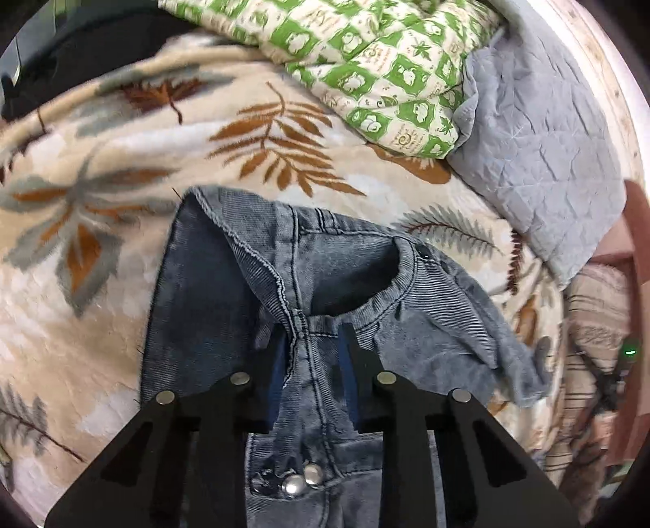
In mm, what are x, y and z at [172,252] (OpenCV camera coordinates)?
(-87, -9, 139)

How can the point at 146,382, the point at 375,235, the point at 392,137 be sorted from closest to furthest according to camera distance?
1. the point at 146,382
2. the point at 375,235
3. the point at 392,137

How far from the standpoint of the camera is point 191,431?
60mm

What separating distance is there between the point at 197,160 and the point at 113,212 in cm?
7.4

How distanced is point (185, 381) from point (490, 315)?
0.267 metres

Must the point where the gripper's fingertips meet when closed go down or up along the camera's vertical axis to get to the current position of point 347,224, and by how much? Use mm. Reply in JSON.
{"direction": "up", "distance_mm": 63}

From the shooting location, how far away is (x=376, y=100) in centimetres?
20.8

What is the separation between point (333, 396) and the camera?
143mm

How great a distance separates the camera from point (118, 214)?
0.430ft

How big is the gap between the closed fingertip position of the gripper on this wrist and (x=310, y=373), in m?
0.031

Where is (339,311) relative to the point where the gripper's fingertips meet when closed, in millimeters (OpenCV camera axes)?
(18, -6, 32)

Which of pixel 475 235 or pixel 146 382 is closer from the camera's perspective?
pixel 146 382

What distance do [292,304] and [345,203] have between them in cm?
11.1

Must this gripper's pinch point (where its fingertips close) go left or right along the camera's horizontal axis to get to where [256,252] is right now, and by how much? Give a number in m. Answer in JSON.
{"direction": "left", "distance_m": 0.031}

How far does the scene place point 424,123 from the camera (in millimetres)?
230

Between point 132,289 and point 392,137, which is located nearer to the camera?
point 132,289

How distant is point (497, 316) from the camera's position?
207 millimetres

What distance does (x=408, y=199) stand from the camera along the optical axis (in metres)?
0.255

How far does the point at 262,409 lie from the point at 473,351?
8.61 inches

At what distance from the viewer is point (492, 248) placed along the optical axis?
30.8 cm

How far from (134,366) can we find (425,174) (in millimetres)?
357

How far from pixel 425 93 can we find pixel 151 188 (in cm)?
27.5

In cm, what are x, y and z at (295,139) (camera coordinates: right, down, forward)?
(-1.6, -11.7, 20.8)

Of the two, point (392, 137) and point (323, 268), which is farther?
point (392, 137)

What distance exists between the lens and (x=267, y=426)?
0.062 meters

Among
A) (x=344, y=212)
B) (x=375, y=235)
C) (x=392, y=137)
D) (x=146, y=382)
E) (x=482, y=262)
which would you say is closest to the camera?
(x=146, y=382)

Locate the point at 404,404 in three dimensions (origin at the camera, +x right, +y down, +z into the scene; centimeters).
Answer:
(2.7, 4.0, 6.2)
